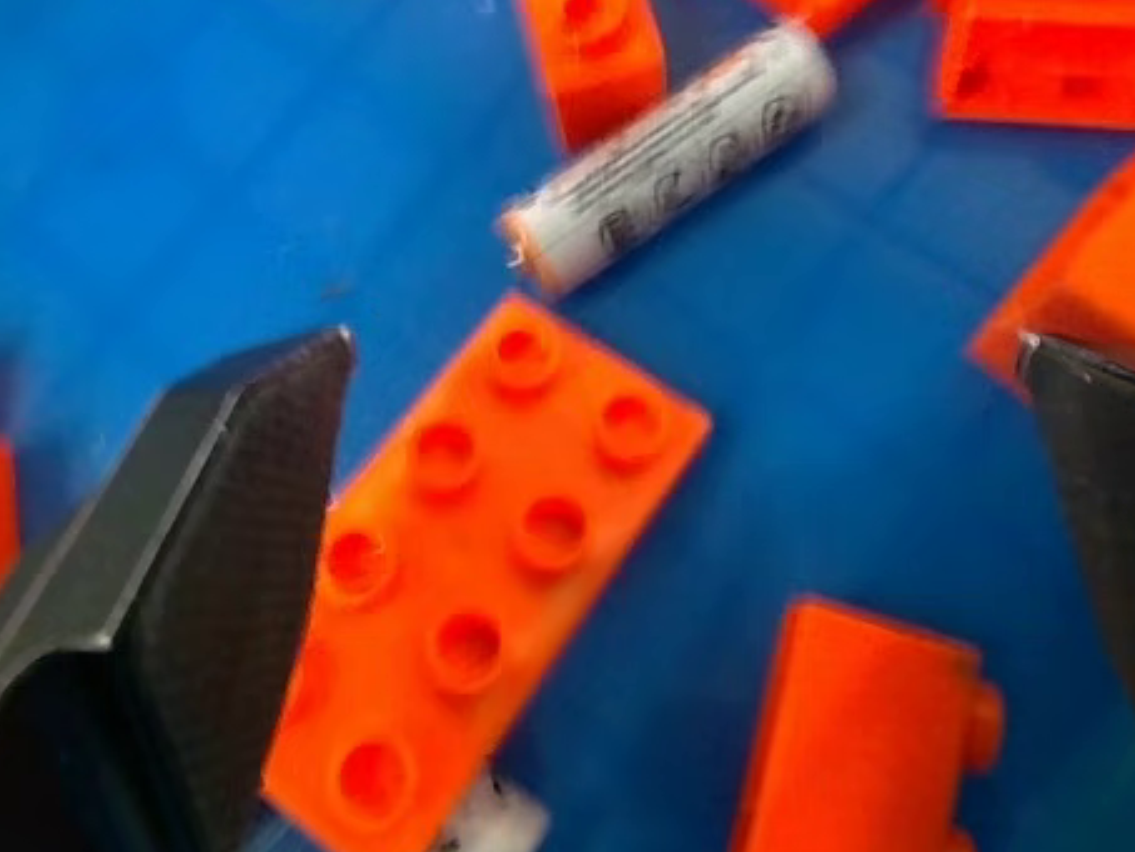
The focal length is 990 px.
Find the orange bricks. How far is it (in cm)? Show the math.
Location: (484, 582)
Endpoints: (287, 813), (605, 348)
Span in the image = sqrt((605 - 287)^2 + (813 - 348)^2) = 563 px
Actual span ≈ 6.3 cm
Depth = focal length * actual span / span in the image = 990 * 6.3 / 563 = 11.1 cm
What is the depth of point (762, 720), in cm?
11.5
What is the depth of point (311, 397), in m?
0.09
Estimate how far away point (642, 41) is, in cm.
13.8
